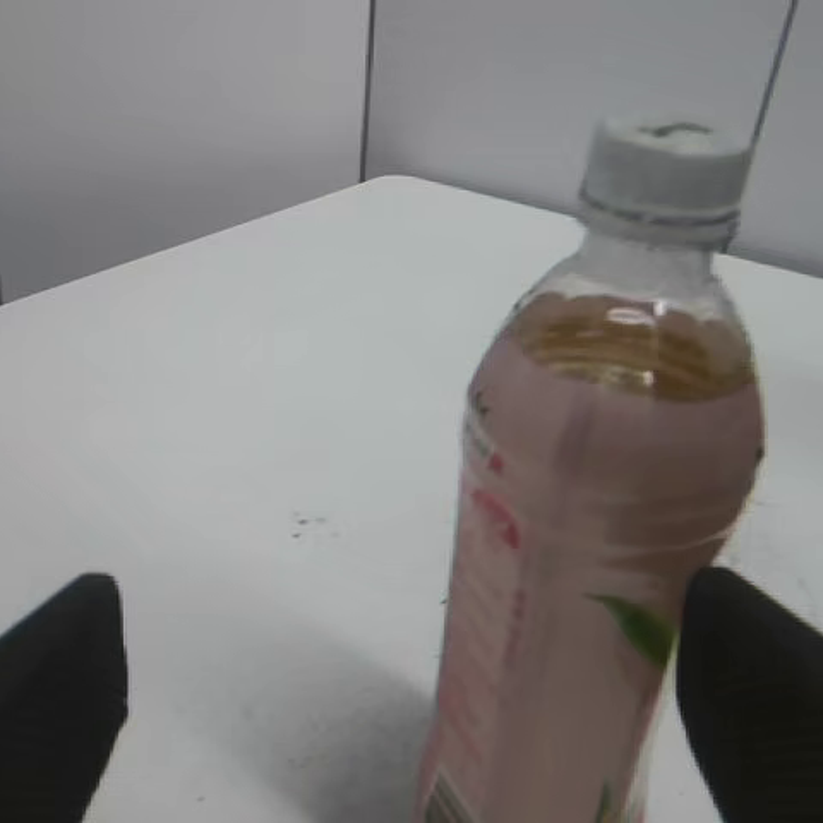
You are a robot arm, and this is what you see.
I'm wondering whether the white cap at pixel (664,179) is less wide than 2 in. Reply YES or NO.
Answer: YES.
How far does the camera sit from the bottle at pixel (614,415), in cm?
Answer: 15.2 cm.
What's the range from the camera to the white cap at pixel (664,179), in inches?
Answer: 5.8 in.
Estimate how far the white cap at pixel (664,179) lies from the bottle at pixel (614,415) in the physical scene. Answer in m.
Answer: 0.042 m.
